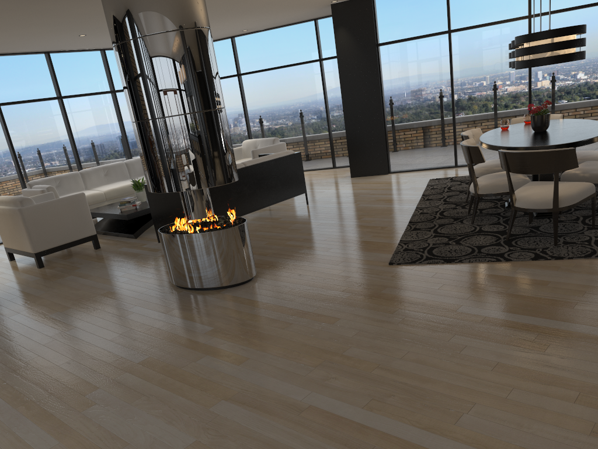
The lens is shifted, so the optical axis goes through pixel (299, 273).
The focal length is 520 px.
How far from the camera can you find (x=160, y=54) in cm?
389

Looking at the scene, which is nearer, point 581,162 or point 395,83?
point 581,162

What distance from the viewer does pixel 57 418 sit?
290cm

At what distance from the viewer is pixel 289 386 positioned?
2855mm

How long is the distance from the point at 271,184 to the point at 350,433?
15.9 feet

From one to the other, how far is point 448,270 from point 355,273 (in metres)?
0.77

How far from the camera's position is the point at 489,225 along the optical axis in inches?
198

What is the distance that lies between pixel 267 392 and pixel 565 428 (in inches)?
57.3

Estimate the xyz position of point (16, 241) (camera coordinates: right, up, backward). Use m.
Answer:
(-3.51, 0.41, -6.40)

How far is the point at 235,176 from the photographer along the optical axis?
14.2ft

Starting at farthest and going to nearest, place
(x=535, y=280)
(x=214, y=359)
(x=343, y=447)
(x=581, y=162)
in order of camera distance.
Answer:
1. (x=581, y=162)
2. (x=535, y=280)
3. (x=214, y=359)
4. (x=343, y=447)

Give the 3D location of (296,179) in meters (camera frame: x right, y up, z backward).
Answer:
(-0.04, 1.30, -7.14)

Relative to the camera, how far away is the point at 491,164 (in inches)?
227

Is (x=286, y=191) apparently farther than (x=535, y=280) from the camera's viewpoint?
Yes

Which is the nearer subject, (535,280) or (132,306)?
(535,280)

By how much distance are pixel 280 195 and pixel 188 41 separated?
3.20m

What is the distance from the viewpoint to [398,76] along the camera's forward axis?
27.0ft

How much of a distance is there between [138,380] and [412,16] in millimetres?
7089

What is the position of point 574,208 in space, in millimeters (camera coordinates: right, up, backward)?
(2761, 657, -5170)

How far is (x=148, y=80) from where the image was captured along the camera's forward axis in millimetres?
3990

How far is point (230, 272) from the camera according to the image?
446cm

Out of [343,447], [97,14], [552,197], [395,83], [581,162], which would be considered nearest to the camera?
[343,447]

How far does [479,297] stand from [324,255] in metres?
1.77
